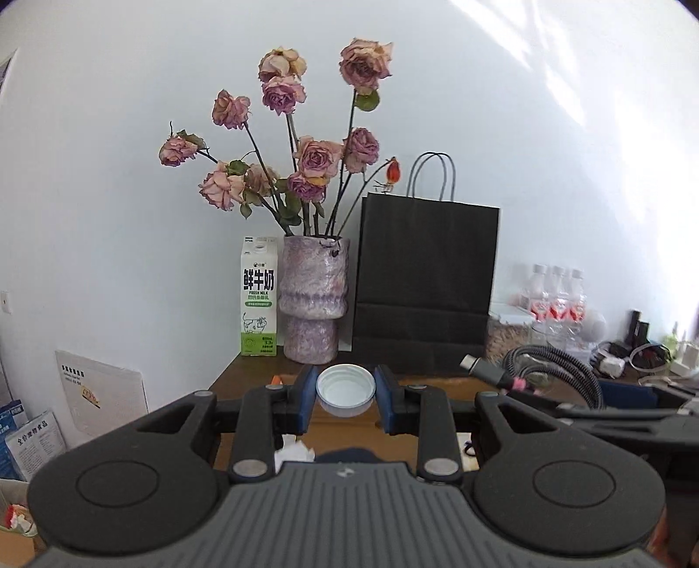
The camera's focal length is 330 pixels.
Could you estimate how far the spot at column 468, row 82 is from the camera (centimeters)?

60.4 centimeters.

In terms of distance to the camera, which is greater: the spot at column 302, row 225 or the spot at column 176, row 411?

The spot at column 302, row 225.

depth check: the spot at column 238, row 352 vs the spot at column 141, row 439, which is farther

The spot at column 238, row 352.

What is the distance between the camera and the spot at column 490, row 127 (centimeters)?

62.3 centimeters.

Between the spot at column 118, row 223 and the spot at column 302, row 225, how far is it (centimeters)?

52.7 centimeters.

Using depth, how far is the spot at column 468, row 82 from the spot at column 490, row 127 (centimeters)?

12.1 centimeters.

